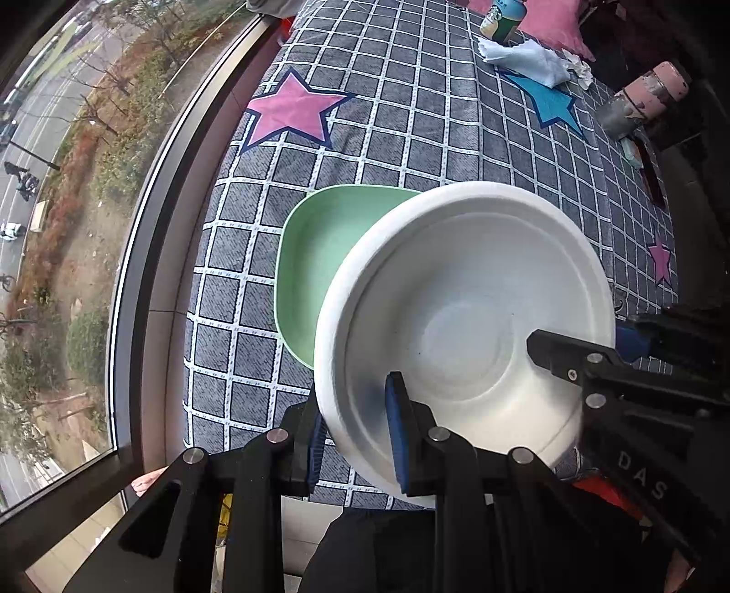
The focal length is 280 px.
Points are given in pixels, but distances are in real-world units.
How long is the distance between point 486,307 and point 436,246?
0.04 m

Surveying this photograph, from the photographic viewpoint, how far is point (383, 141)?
0.778 ft

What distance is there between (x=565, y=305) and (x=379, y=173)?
7.74 inches

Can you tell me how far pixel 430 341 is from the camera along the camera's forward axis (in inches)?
5.23

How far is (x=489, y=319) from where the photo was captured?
0.426 ft

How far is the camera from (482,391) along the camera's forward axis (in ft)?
0.44

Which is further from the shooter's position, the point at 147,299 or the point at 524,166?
the point at 147,299

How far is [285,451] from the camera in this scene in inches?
2.84

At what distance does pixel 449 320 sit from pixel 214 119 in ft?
3.07

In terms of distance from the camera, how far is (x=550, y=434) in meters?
0.10

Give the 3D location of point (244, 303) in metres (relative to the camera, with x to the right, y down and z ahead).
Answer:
(-0.097, -0.007, 0.224)

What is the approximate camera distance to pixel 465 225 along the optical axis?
100 millimetres

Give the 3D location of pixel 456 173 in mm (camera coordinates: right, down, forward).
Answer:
(96, -136, 241)

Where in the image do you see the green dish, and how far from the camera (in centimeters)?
(319, 260), 22.6 centimeters

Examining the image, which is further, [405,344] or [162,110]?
[162,110]

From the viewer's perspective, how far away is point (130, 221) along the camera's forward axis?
56.0cm

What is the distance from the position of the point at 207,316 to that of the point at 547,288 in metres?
0.25

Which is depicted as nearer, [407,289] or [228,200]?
[407,289]
